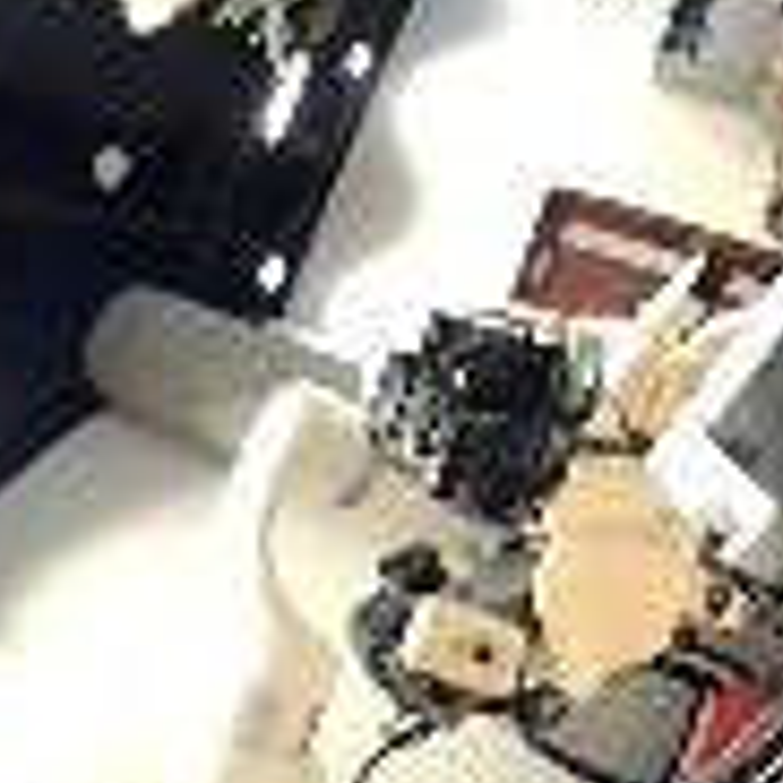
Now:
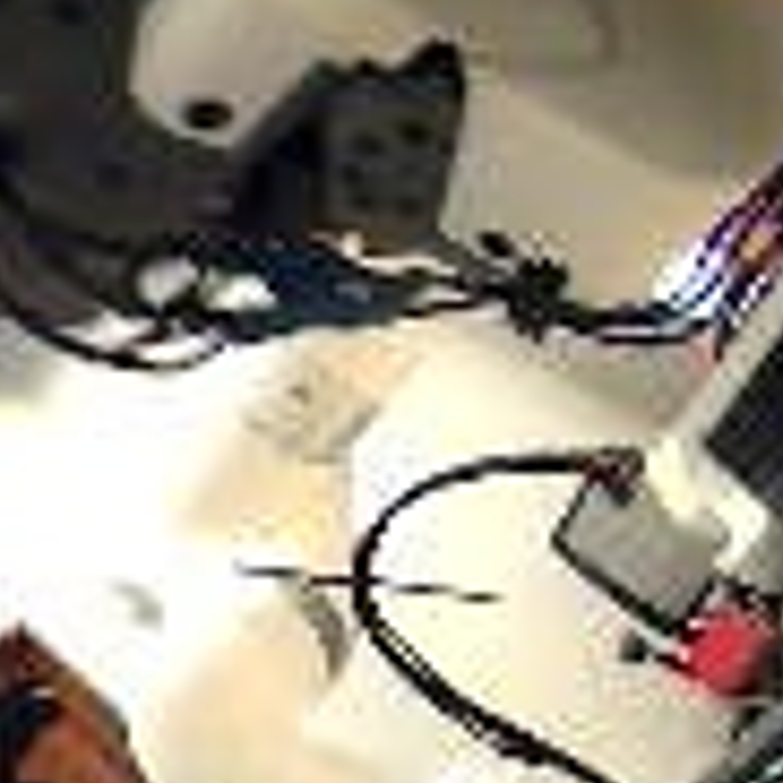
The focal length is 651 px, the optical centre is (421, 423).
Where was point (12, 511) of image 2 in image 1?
out of view
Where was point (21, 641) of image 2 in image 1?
out of view
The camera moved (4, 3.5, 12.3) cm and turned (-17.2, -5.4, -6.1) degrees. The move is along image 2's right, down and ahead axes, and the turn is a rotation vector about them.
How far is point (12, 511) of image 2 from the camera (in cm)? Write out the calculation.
In image 1: out of view, so can't triangulate
Depth ≈ 201.5 cm
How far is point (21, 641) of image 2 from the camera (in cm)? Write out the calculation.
In image 1: out of view, so can't triangulate
Depth ≈ 169.9 cm
